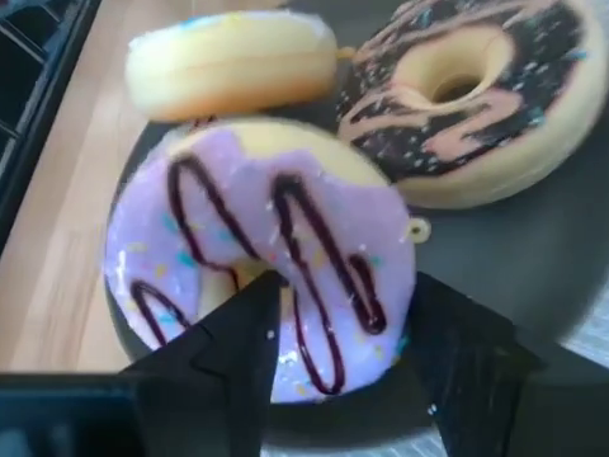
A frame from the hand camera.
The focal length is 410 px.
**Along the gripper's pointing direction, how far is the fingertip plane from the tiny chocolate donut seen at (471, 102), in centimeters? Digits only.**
2.6

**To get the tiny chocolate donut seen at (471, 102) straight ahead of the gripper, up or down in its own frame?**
up

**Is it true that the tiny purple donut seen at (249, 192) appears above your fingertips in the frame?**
yes

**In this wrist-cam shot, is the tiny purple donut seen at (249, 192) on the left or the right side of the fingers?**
left

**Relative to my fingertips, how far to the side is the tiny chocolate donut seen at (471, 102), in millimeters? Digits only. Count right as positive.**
35

